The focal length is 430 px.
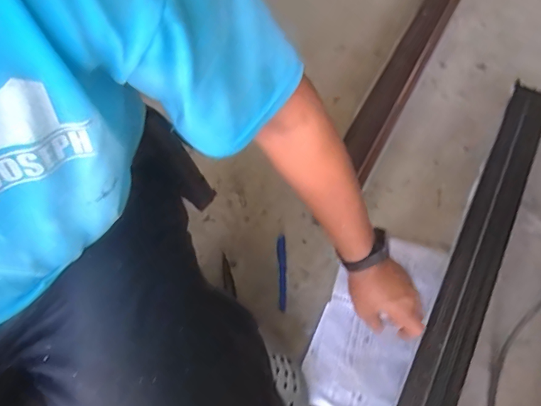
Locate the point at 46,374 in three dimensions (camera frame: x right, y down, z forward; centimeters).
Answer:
(-18.4, 14.1, 36.0)

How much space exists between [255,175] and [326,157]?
45.4cm

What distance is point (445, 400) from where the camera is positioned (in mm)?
627

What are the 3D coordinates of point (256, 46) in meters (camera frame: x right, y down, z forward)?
(-0.010, -0.116, 0.321)

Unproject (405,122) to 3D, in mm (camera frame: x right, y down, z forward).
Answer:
(311, -184, 991)

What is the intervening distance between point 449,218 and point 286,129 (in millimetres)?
554

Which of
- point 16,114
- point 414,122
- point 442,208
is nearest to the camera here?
point 16,114

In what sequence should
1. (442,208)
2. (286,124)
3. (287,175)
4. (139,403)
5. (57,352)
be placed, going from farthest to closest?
(442,208)
(287,175)
(286,124)
(57,352)
(139,403)

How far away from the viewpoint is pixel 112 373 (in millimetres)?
294

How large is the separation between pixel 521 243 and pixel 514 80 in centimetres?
36.3

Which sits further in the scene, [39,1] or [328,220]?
[328,220]

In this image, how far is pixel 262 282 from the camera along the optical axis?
0.808m

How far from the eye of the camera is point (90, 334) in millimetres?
325

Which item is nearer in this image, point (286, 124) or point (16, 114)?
point (16, 114)

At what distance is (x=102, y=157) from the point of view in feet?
0.960

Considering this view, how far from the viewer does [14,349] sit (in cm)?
41.4

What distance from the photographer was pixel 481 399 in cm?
70.0

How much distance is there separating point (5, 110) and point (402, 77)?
35.67 inches

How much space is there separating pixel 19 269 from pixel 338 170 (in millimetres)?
297

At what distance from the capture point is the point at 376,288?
0.542 m

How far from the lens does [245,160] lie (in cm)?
89.4

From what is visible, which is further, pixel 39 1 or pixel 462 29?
pixel 462 29

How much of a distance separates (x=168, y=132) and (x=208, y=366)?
1.032 feet
